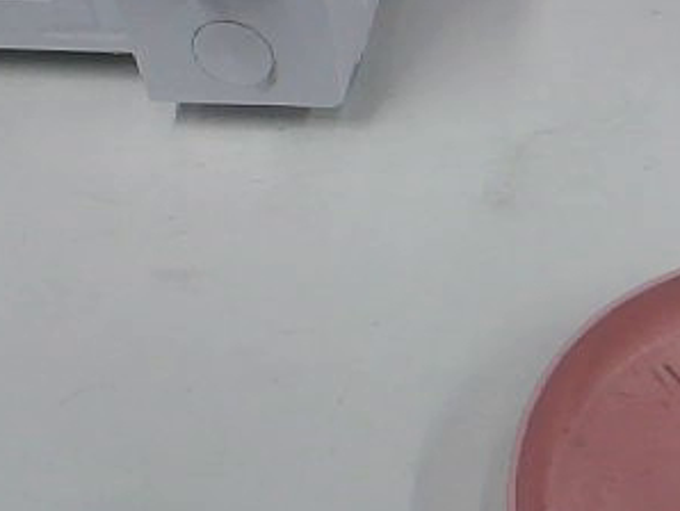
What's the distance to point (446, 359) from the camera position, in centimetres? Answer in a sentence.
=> Looking through the camera, point (446, 359) is about 44.4 centimetres away.
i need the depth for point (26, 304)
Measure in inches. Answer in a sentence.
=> Point (26, 304) is at a depth of 19.5 inches.
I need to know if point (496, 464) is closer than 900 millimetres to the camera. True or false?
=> true
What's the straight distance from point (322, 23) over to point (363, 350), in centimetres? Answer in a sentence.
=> The distance separating point (322, 23) and point (363, 350) is roughly 14.4 centimetres.
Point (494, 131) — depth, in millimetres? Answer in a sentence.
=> The estimated depth of point (494, 131) from the camera is 530 millimetres.
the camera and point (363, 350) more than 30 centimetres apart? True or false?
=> true
